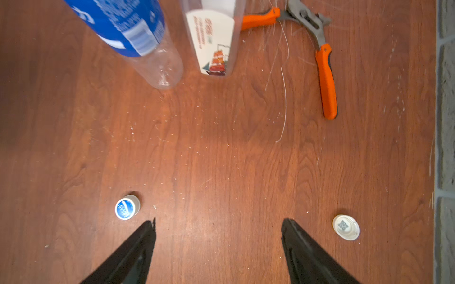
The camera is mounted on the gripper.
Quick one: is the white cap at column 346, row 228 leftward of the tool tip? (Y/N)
N
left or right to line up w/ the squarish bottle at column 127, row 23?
For the squarish bottle at column 127, row 23, it's left.
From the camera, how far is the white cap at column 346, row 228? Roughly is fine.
Close to 24 cm.
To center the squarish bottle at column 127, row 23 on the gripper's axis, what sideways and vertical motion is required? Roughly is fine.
You'd move 7 cm left and 11 cm up.
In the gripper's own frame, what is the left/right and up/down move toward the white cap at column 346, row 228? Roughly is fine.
It's 19 cm right and 13 cm down in the gripper's frame.
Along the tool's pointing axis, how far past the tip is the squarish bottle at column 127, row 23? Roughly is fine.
Close to 8 cm.
